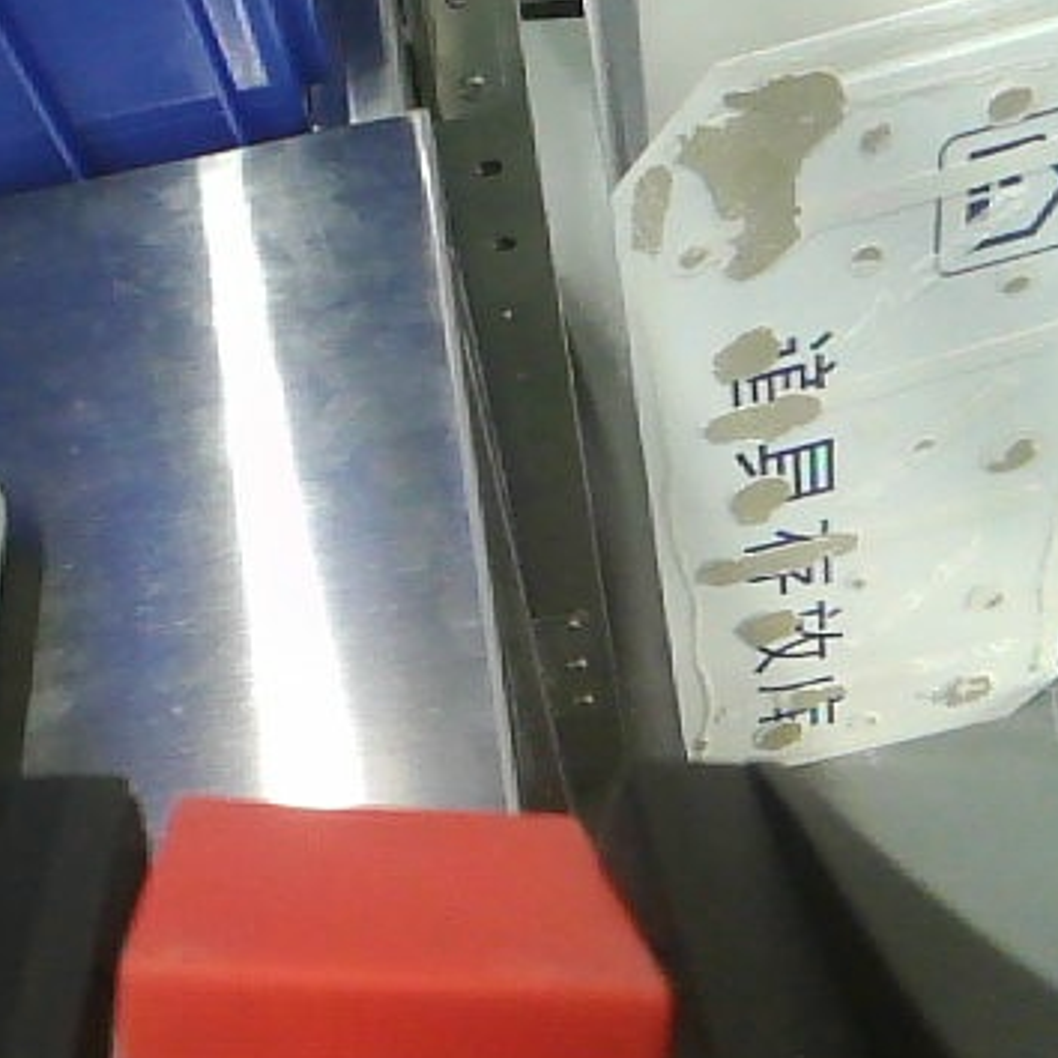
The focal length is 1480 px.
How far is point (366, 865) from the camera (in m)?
0.104
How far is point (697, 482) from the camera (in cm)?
97.6
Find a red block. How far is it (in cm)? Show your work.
Position in the image: (378, 951)
Edge pixels: (118, 1016), (673, 1016)
Span in pixels = 673 − 118 = 555 px
True span ≈ 3.3 cm
Depth = focal length × true span ÷ span in pixels = 1480 × 3.3 ÷ 555 = 8.8 cm
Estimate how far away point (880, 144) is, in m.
0.816
